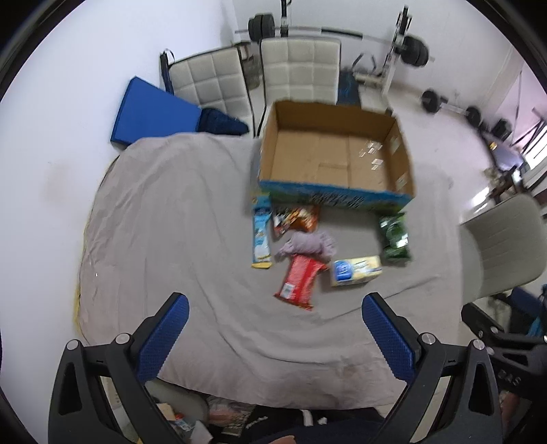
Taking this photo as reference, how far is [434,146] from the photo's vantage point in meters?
1.277

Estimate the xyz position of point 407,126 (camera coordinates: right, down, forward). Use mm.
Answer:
(1120, -886, 1349)

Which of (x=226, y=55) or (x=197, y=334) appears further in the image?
(x=226, y=55)

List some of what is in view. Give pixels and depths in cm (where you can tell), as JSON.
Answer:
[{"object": "cardboard box", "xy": [333, 154], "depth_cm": 39.9}, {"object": "barbell rack", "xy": [342, 32]}, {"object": "cloth-covered bench", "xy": [164, 218], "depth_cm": 38.3}]

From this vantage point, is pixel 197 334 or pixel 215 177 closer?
pixel 197 334

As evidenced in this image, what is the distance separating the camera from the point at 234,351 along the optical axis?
0.976 feet

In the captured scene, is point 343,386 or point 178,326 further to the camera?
point 343,386

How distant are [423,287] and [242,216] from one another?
14.43 inches

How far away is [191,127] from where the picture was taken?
2.696ft

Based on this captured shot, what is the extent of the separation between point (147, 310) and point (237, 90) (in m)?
0.913

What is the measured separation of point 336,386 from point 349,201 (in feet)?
1.045

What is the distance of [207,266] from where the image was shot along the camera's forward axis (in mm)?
348

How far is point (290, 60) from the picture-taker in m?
0.697

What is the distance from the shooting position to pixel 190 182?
0.405 meters

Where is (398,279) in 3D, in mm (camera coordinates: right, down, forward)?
(221, 85, 321)

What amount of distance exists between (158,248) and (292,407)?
0.381 m

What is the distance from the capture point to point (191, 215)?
0.382 m

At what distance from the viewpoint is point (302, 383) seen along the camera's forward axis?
0.275m
